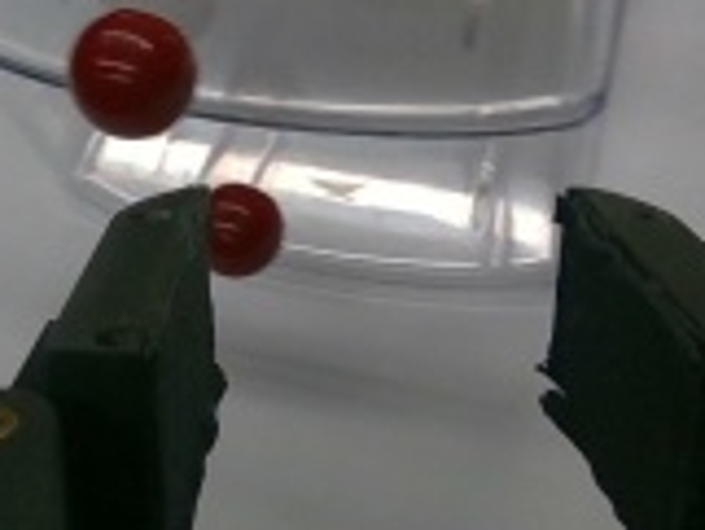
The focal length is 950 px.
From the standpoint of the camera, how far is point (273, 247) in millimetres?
177

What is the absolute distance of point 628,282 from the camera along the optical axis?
0.278ft

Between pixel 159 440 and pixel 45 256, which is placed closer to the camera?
pixel 159 440

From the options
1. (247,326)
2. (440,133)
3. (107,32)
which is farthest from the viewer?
(440,133)

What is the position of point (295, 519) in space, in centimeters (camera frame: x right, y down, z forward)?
(-1.1, 4.6, 17.6)

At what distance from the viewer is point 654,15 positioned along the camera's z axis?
0.803ft

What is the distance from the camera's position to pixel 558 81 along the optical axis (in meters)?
0.235

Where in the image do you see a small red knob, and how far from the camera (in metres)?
(129, 72), 0.122 metres

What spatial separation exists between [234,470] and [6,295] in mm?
70

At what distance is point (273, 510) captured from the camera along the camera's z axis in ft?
0.581

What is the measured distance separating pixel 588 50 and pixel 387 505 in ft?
0.422

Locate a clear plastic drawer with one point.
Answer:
(326, 76)

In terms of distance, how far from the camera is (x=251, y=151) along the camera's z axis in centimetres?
23.0

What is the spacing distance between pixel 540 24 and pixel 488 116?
3.6 cm

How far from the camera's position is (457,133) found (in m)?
0.226

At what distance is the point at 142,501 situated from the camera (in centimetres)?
7.5

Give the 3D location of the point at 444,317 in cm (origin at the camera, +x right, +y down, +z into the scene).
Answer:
(1.9, 1.1, 19.8)

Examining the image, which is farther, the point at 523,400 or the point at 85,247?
the point at 85,247
